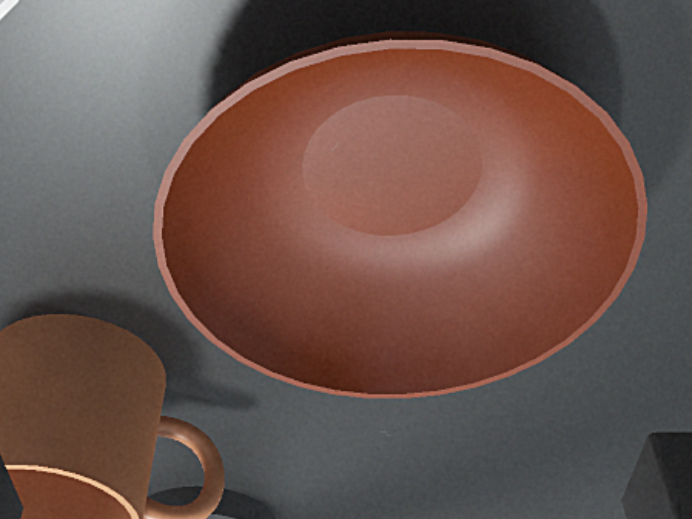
1. Of the two, the spot at (301, 36) and the mug at (83, 430), which one is farther back?
the mug at (83, 430)
2. Give me the range from the camera to the bowl at (399, 216). (Unit: inches) Roughly is fine.
14 in
3. What distance separates the spot at (307, 82) from the camera? (Unit: inches) Roughly is fine.
12 in
4. I'd like the distance from the camera to the spot at (460, 188). (Unit: inches) Roughly is fine.
14 in
5. Let me know the depth of the spot at (429, 304). (Unit: inches) Roughly is fine.
15 in
